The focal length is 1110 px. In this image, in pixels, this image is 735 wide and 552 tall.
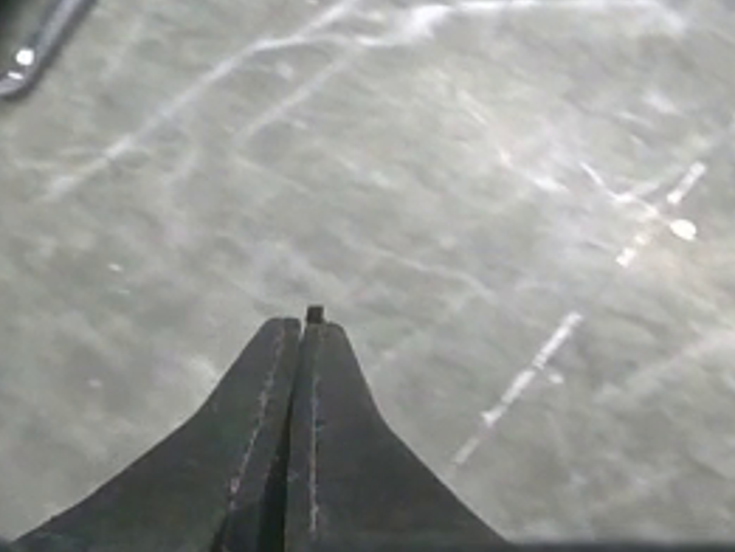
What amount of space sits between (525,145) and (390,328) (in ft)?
0.25

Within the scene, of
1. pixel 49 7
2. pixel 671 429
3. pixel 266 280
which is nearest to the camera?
pixel 671 429

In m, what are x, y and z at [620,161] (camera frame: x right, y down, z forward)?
(0.082, -0.037, 0.360)

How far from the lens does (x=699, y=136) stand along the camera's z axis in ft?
1.16

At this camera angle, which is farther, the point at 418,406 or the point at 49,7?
the point at 49,7

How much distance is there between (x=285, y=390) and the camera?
116mm

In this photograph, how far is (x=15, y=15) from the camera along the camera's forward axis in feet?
1.52

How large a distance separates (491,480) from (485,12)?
16.1 centimetres

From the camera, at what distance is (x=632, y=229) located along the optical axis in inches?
13.94

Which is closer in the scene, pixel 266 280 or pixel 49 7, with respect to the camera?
pixel 266 280

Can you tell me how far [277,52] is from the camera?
0.42m

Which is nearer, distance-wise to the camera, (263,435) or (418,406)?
(263,435)

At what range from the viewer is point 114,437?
1.336 feet

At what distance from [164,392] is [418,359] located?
0.10m

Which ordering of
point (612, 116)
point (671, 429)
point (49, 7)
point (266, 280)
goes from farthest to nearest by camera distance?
point (49, 7)
point (266, 280)
point (612, 116)
point (671, 429)

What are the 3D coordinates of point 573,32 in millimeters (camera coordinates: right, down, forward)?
(70, -83, 376)

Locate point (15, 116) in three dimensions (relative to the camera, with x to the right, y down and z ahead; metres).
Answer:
(-0.148, -0.067, 0.458)

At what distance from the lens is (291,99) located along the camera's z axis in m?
0.41

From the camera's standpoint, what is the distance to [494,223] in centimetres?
37.1

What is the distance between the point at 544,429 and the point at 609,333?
36 mm

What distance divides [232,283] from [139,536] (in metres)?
0.33

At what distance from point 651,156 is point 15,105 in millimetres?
263

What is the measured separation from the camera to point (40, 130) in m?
0.45
